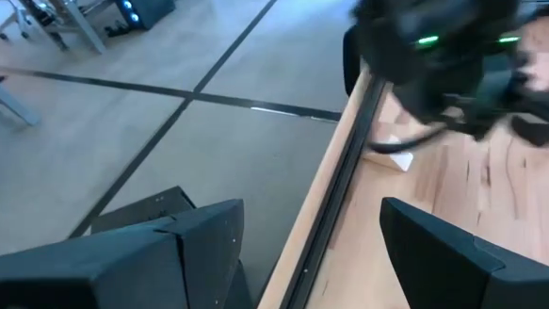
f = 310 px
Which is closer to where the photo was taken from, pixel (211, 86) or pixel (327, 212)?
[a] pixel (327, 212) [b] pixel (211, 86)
[a] pixel (327, 212)
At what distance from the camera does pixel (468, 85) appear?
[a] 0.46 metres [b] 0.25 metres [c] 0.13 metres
[b] 0.25 metres
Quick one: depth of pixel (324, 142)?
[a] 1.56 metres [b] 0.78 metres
[a] 1.56 metres
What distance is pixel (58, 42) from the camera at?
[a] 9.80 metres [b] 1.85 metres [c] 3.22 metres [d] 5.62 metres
[c] 3.22 metres
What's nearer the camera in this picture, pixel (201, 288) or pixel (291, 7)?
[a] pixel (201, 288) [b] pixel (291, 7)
[a] pixel (201, 288)
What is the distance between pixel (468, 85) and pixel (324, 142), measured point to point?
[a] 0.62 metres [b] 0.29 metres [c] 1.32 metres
[c] 1.32 metres
